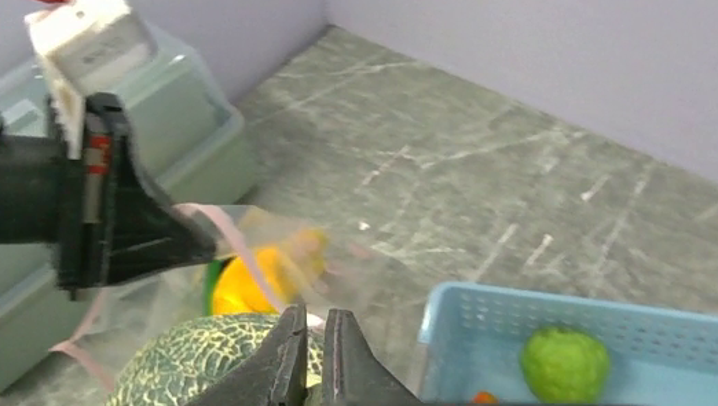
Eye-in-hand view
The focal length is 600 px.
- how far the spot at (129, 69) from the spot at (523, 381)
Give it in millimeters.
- About 434 millimeters apart.
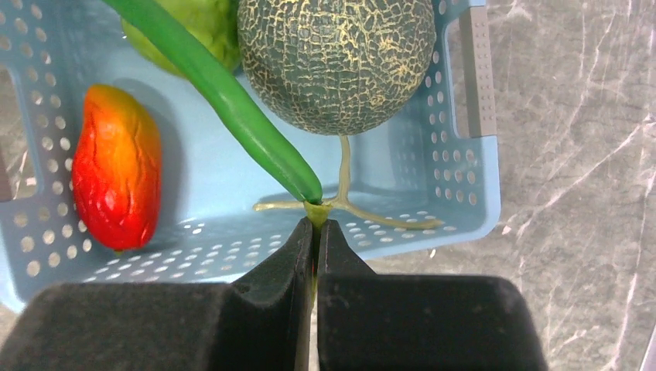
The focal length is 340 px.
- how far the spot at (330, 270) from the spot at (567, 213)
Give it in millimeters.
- About 326 millimeters apart.
